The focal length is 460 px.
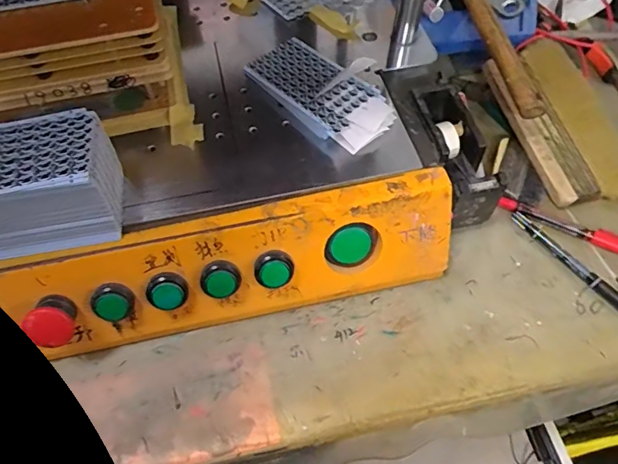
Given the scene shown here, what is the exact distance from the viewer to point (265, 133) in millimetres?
406

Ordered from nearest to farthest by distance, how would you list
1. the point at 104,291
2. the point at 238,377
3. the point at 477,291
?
the point at 104,291, the point at 238,377, the point at 477,291

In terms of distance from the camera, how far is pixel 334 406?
36.9 centimetres

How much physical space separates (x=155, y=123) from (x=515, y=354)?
37.0 centimetres

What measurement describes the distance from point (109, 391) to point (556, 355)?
1.211ft

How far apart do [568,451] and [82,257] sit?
538 mm

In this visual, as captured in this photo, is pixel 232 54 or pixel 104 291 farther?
pixel 232 54

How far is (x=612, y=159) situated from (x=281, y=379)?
38.7cm

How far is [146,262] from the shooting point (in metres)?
0.351

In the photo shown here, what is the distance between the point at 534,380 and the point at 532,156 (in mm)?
222

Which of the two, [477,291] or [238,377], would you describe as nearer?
[238,377]

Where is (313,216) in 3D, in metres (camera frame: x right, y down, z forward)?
(0.003, -0.012, 0.364)

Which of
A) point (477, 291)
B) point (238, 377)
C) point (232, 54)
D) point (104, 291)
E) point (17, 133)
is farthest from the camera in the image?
point (232, 54)

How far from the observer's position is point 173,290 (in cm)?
35.5

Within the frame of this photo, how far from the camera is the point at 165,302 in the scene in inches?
14.13

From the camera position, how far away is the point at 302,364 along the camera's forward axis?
1.272ft

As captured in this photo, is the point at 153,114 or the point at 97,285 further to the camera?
the point at 153,114

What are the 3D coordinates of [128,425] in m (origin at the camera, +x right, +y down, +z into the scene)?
(-0.143, 0.154, 0.360)

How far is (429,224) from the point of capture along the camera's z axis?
0.388m

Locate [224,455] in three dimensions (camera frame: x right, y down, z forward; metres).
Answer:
(-0.065, 0.171, 0.350)

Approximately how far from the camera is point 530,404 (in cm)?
38.4

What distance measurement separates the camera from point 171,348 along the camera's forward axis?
391 millimetres

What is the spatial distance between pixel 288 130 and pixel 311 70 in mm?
65
